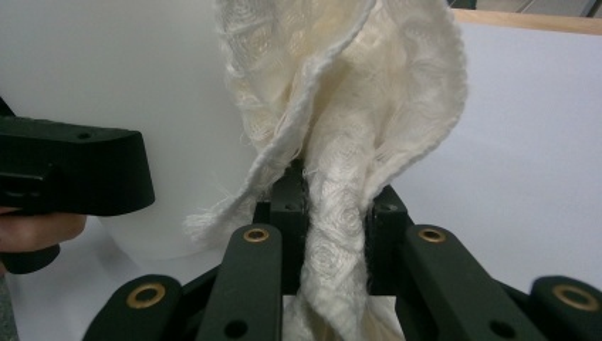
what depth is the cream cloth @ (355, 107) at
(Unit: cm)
Around 8.9 centimetres
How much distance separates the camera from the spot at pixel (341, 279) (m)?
Around 0.072 metres
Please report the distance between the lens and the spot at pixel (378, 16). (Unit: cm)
Around 8.7 centimetres
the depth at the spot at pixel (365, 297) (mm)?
Around 77 millimetres
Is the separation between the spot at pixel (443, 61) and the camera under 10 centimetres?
Yes
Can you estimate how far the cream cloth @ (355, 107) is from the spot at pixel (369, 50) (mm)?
Around 17 millimetres
